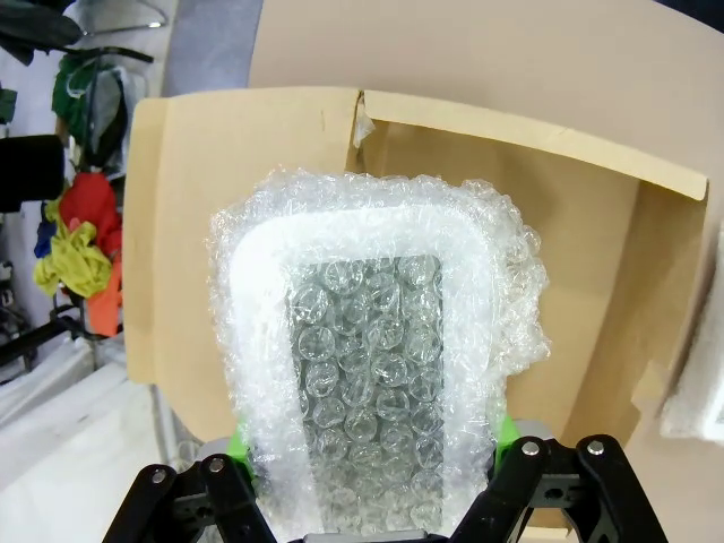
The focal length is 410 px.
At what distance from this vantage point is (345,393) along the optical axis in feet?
0.335

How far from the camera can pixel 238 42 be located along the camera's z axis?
1.125m

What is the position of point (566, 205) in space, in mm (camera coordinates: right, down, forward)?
(133, -48, 249)

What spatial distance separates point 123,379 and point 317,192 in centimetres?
167.1

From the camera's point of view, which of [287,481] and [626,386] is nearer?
[287,481]

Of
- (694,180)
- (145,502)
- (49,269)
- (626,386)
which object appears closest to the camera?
(145,502)

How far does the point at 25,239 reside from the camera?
1.485 metres

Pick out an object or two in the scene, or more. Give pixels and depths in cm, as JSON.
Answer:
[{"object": "box", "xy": [589, 239], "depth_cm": 25.1}, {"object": "wrapped clock", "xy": [373, 362], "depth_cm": 10.1}]

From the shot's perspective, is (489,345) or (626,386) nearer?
(489,345)

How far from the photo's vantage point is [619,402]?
0.697 ft

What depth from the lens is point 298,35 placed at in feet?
0.844

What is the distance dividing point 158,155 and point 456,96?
0.213 m

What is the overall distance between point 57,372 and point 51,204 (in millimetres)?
661

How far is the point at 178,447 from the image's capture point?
1485 mm

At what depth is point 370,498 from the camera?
112 millimetres

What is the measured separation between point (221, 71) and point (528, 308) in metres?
1.351

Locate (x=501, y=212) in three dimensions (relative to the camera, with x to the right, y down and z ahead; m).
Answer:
(0.035, -0.017, 0.100)

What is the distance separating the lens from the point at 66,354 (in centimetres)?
140.0
